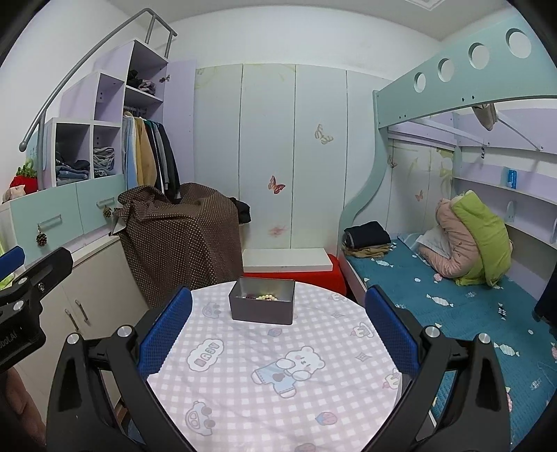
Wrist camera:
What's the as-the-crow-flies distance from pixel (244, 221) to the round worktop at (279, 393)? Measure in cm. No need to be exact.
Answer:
124
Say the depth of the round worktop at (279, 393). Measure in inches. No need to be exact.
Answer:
11
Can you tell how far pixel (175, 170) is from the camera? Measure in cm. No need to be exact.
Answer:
135
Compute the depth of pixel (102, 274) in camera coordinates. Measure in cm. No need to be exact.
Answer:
70
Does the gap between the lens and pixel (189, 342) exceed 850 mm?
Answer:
no
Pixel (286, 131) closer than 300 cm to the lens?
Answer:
yes
